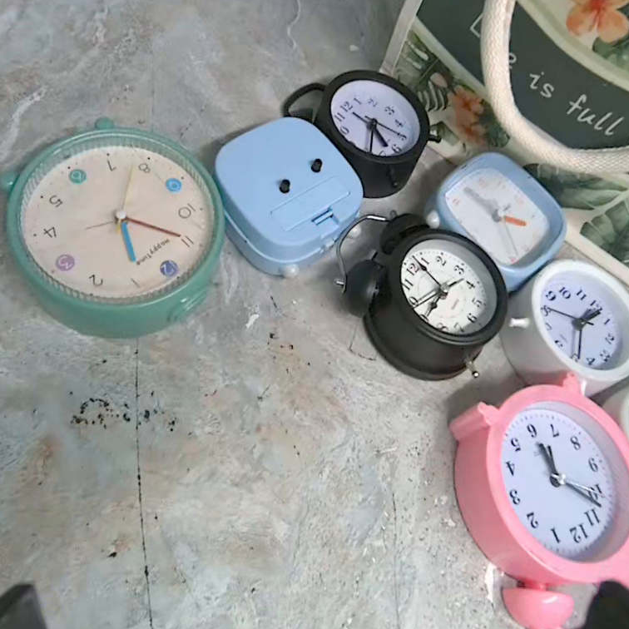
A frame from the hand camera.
teleop here, will the big teal alarm clock located at x=112, y=210 fit between the pads at 30 centimetres open?
=> yes
